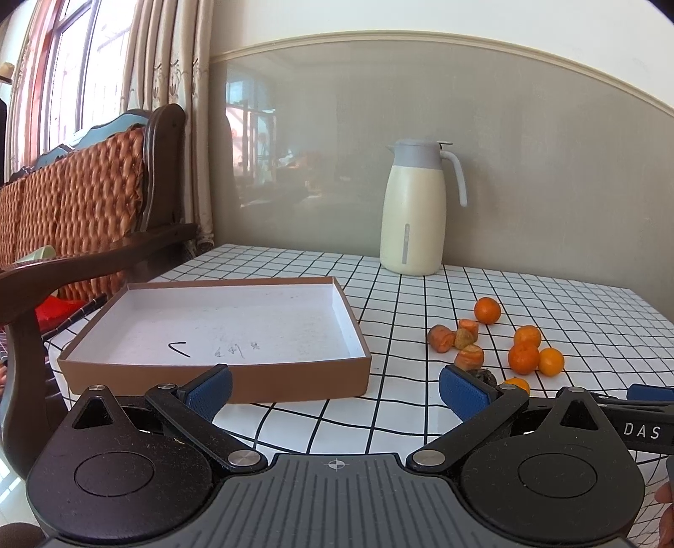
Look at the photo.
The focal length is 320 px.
the point at [493, 394] observed depth = 0.092m
viewer distance to the point at [544, 413] = 0.076m
distance between the point at [493, 394] and the point at [142, 327] = 0.443m
Euclidean the point at [164, 469]–the point at [189, 331] = 0.376m
lens-to-point at [276, 154] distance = 0.739m
Euclidean distance the point at [544, 413] to the point at [295, 227] = 0.763m
lens-to-point at [295, 227] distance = 0.792m
camera-to-point at [189, 331] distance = 0.390m
